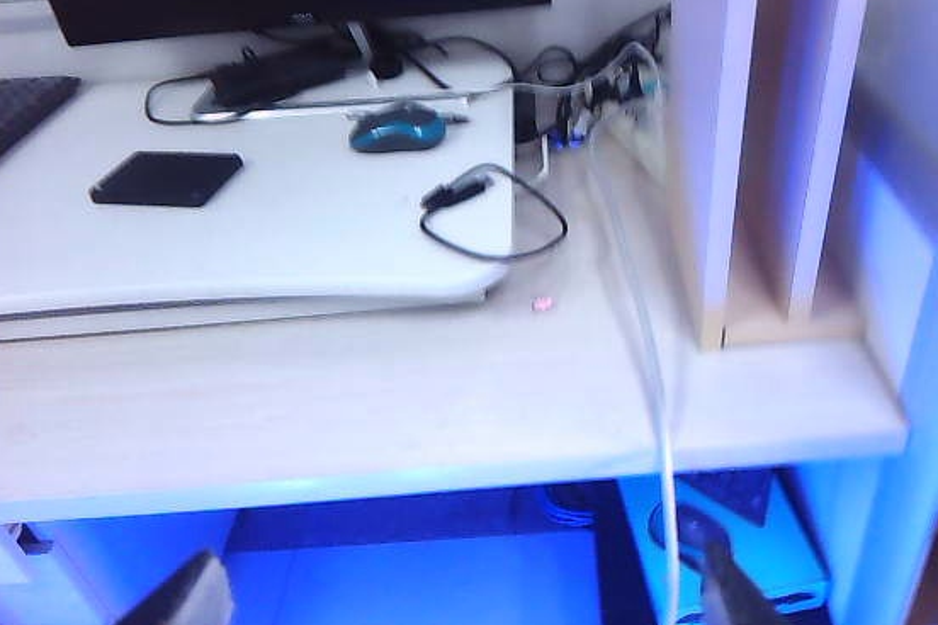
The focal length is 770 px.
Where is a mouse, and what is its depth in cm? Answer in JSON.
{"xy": [396, 129], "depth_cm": 75.0}
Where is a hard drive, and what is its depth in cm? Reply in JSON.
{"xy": [165, 177], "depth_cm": 74.6}
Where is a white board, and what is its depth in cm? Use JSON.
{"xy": [294, 248], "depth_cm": 63.5}
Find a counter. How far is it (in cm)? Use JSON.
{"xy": [413, 411], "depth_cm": 55.2}
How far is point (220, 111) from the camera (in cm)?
86.1
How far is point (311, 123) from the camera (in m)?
0.828
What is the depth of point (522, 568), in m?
1.283
